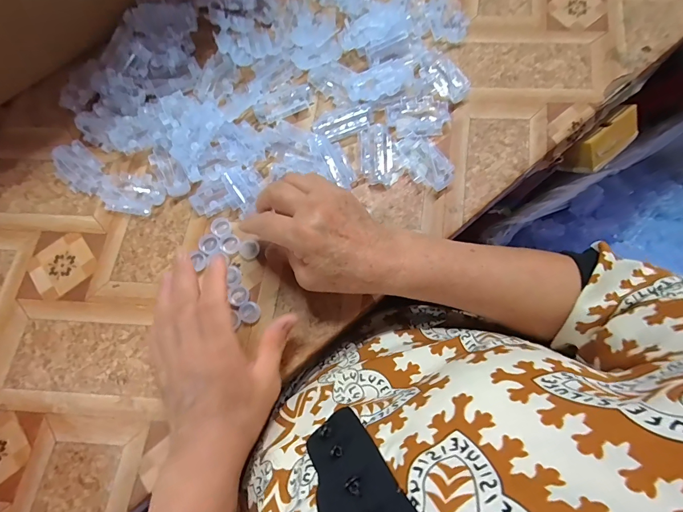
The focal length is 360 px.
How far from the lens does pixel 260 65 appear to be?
42.4 cm

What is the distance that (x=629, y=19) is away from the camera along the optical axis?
1.467 ft

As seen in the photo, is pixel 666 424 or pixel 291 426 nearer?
pixel 666 424

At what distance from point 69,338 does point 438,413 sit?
1.168ft

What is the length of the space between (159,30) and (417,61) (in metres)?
0.307

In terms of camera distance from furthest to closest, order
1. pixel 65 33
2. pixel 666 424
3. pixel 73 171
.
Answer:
pixel 65 33 > pixel 73 171 > pixel 666 424

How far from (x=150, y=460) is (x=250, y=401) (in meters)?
0.133

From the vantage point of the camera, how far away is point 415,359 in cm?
27.8

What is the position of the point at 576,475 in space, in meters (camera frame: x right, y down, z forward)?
(0.100, 0.094, 0.155)

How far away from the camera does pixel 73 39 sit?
54.6cm

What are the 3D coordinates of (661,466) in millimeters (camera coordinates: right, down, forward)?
(128, 84, 145)

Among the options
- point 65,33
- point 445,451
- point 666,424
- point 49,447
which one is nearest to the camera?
point 666,424

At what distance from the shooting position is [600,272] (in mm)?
289

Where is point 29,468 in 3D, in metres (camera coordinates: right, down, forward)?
(-0.282, 0.193, 0.327)

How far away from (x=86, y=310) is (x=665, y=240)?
0.987 m

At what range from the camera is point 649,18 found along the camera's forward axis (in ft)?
1.461

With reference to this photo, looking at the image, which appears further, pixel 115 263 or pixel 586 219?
pixel 586 219

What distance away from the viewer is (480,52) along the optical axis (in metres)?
0.438

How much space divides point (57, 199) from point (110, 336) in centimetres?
17.3

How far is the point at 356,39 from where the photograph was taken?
0.417 m

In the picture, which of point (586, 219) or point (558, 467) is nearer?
point (558, 467)

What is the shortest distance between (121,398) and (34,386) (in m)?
0.086

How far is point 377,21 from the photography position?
1.369 feet
